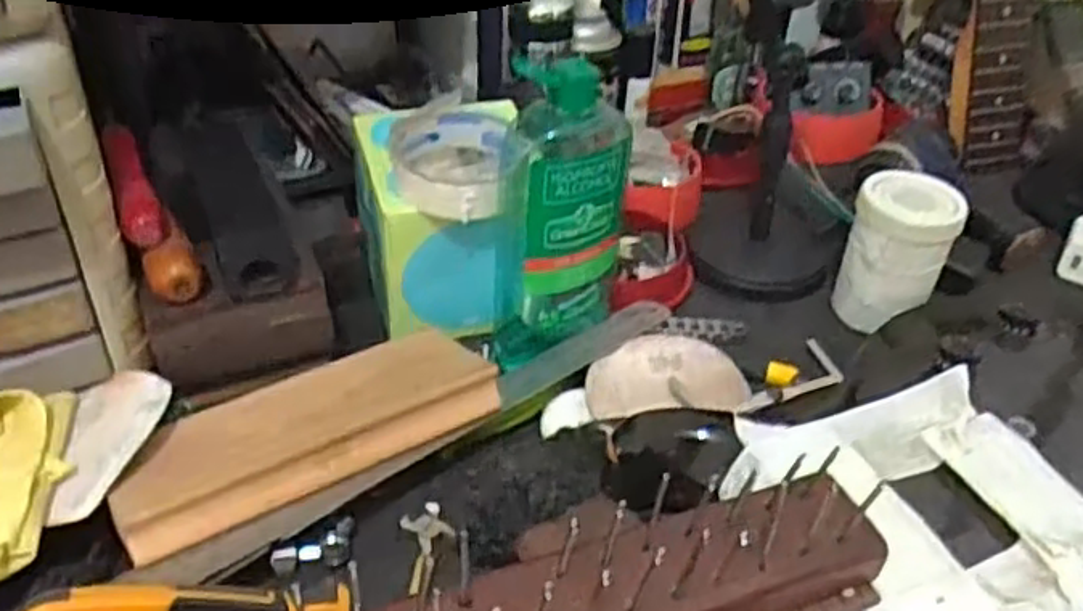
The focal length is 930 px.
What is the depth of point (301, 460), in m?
0.486
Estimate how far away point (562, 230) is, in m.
0.534
